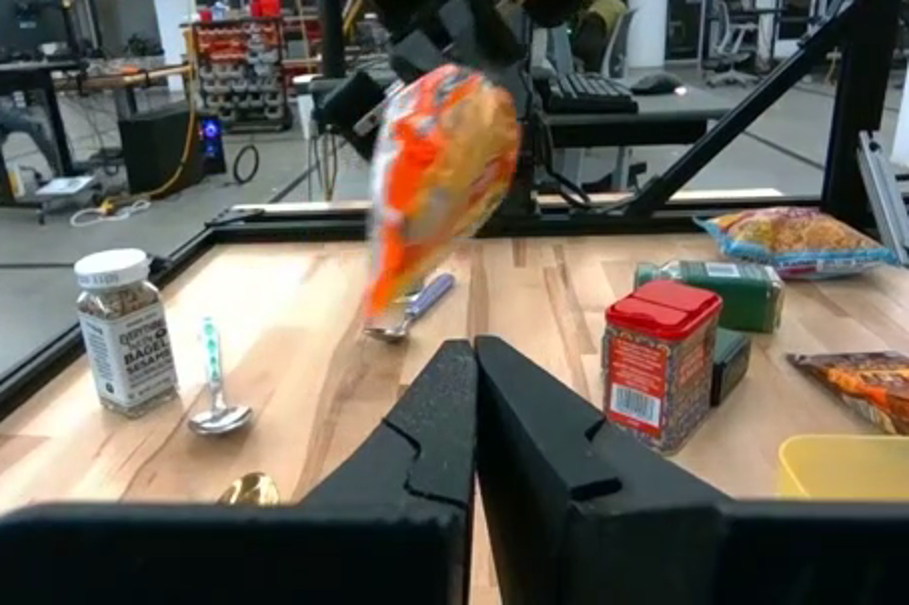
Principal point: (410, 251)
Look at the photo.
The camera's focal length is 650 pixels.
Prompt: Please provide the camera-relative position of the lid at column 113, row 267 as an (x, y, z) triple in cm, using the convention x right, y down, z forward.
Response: (-19.4, 1.1, 42.2)

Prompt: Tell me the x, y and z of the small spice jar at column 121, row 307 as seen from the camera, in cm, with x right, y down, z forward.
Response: (-19.1, 3.8, 42.7)

